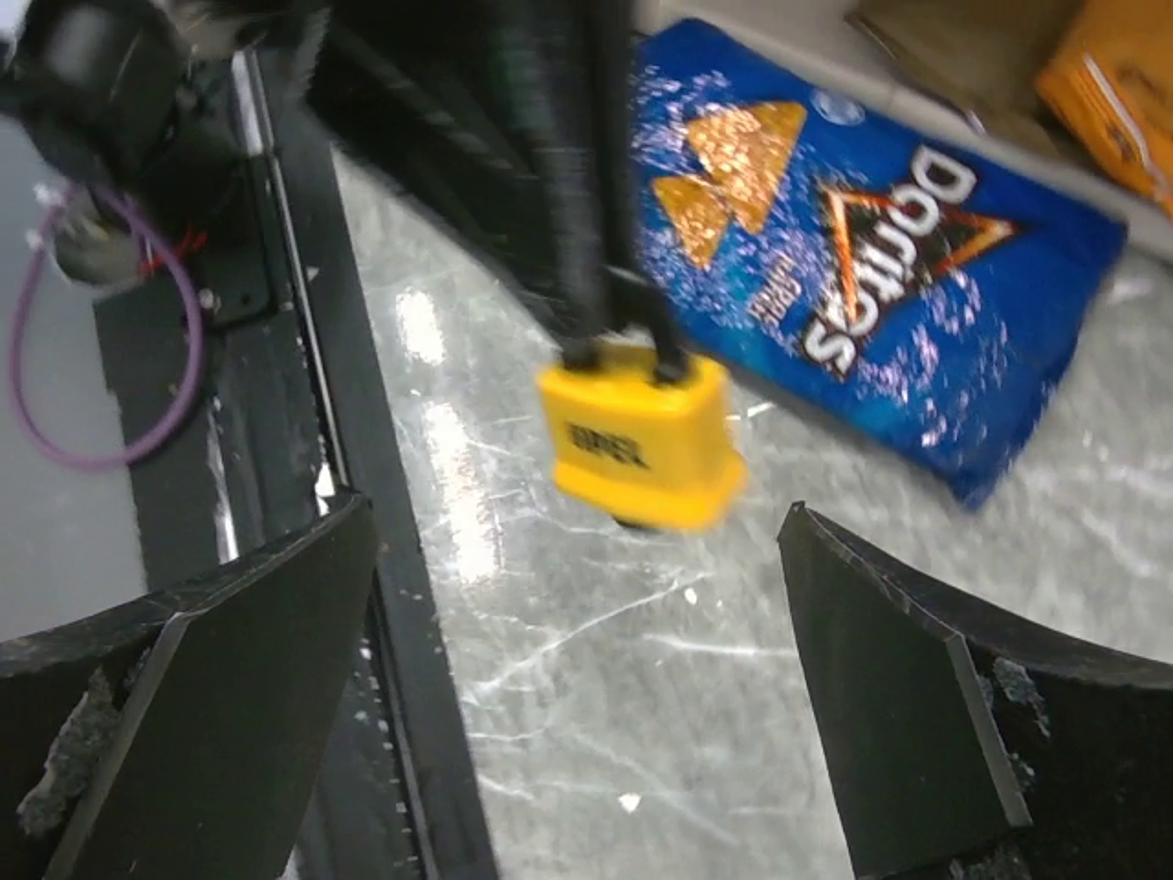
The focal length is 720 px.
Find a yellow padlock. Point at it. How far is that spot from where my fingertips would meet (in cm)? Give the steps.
Where the fingertips would meet: pixel (574, 525), depth ≈ 14.9 cm
Yellow padlock: pixel (646, 453), depth ≈ 16.4 cm
Forward = object depth - fingertip depth = 16.4 - 14.9 = 1.5 cm
Right of the fingertips ≈ 1.6 cm
Down from the fingertips ≈ -1.4 cm
Straight-line distance = √(forward² + right² + down²) = √(1.5² + 1.6² + (-1.4)²) = 2.6 cm
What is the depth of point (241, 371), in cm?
43.3
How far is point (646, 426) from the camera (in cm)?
15.8
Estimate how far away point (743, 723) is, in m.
0.363
